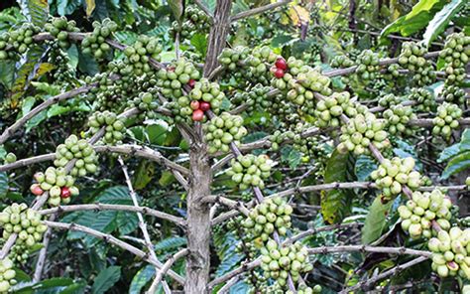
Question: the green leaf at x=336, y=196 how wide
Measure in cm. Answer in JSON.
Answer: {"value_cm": 4.0}

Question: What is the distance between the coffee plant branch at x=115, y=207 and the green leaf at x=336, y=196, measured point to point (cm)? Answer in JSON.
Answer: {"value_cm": 32.7}

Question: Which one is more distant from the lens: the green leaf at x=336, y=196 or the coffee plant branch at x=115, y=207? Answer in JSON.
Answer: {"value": "green leaf"}

